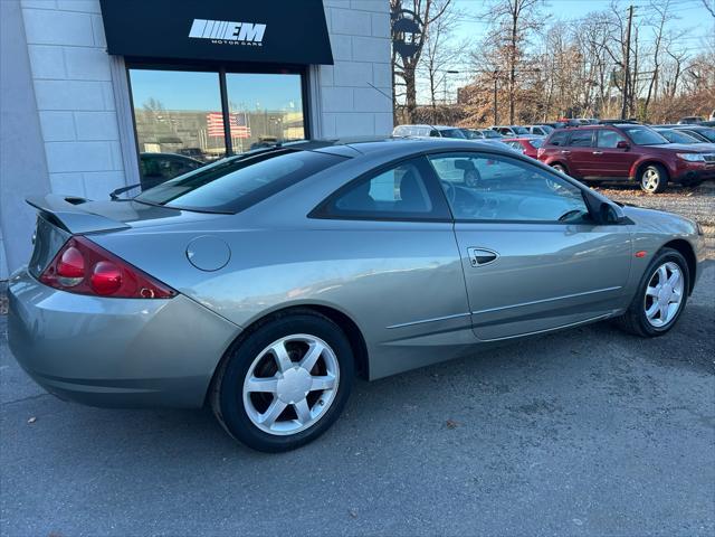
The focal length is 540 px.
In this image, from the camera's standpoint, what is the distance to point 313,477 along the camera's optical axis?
8.44ft

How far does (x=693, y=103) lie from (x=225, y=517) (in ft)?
200

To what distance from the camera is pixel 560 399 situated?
10.7 feet

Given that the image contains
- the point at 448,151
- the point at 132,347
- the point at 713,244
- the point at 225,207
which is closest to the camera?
the point at 132,347

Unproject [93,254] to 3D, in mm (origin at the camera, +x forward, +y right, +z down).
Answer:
(2305, -1122, -59)

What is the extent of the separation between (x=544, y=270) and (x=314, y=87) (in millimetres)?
5302

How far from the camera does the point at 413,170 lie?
3100 mm

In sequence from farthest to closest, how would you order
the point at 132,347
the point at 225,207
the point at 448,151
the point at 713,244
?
the point at 713,244, the point at 448,151, the point at 225,207, the point at 132,347

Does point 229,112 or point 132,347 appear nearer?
point 132,347

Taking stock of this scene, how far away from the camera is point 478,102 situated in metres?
48.3

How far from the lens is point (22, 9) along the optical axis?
19.2 ft

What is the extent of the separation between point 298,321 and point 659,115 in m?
57.9

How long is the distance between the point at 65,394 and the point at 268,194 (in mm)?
1300

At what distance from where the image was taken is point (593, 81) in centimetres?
5569

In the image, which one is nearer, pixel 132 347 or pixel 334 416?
pixel 132 347

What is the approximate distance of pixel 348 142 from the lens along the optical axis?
3361mm

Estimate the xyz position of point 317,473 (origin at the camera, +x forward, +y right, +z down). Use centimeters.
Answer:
(260, -19, 98)

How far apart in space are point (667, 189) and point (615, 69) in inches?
1901

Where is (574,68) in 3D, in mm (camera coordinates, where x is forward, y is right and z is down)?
(54156, 21693, -19908)

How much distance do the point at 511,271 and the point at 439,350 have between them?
64 centimetres

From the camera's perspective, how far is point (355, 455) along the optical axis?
2.73 meters

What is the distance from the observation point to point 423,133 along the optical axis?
785 inches
